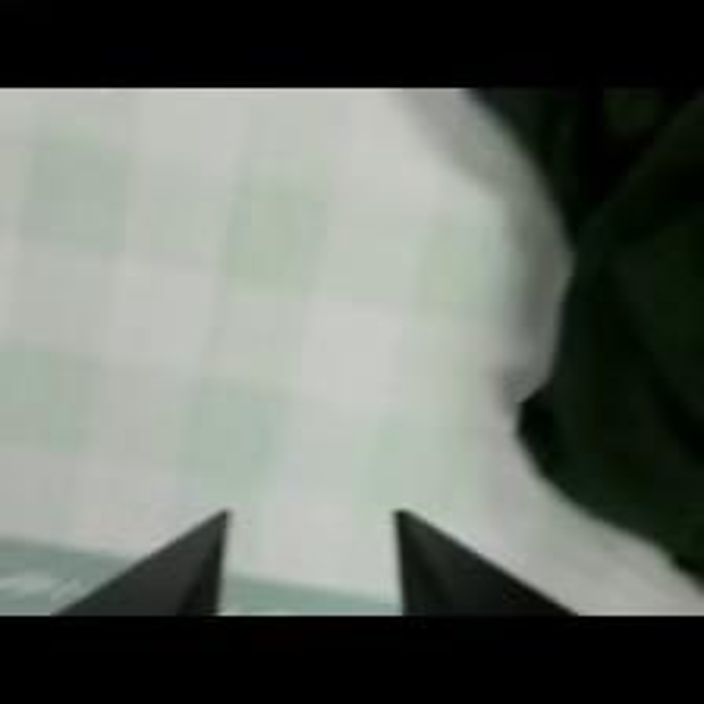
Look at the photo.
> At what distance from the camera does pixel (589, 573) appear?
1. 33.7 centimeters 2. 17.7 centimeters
1
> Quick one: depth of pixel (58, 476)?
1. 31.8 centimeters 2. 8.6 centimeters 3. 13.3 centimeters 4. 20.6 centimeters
1
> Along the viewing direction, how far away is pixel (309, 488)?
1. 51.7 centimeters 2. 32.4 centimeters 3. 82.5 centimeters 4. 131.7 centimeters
2
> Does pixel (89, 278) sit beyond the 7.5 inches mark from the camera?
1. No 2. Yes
2
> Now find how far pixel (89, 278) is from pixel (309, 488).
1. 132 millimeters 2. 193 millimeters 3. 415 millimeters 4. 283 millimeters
1
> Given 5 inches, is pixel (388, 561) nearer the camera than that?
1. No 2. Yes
1
